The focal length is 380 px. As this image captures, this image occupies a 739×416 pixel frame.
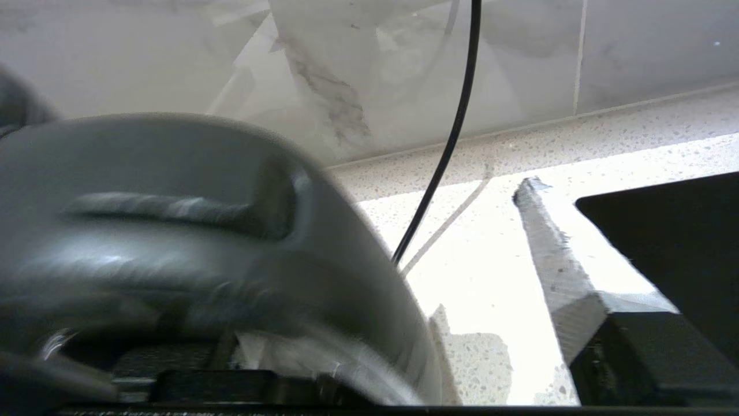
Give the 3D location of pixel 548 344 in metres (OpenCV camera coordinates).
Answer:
(0.120, 0.089, 0.254)

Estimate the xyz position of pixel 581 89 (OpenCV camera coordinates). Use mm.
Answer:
(193, -113, 342)

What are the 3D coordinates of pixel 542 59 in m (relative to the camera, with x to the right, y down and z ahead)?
(0.148, -0.133, 0.323)

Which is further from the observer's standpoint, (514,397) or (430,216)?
(430,216)

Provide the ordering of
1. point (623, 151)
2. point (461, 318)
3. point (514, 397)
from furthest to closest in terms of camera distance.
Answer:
point (623, 151) > point (461, 318) > point (514, 397)

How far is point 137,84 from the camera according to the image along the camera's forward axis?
1.162 feet

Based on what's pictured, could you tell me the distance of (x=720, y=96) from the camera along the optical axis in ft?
1.023

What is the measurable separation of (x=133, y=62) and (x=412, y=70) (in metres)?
0.254

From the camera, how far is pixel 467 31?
30.7 centimetres

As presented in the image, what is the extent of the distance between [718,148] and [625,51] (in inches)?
4.22

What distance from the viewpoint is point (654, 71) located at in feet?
1.039

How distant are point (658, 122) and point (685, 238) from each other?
109mm

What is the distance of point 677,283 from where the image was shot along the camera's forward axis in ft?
0.844

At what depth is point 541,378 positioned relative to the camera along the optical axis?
0.239 m

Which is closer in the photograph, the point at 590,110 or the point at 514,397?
the point at 514,397

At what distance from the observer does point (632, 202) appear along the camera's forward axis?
0.314 metres

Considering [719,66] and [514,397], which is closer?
[514,397]

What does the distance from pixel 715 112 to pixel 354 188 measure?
32.3 cm

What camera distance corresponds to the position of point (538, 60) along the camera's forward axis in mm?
324

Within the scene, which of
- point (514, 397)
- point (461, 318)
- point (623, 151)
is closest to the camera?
point (514, 397)

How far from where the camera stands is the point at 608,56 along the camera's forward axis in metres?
0.317

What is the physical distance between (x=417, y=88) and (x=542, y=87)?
115 millimetres

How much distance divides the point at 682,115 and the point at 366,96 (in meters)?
0.271
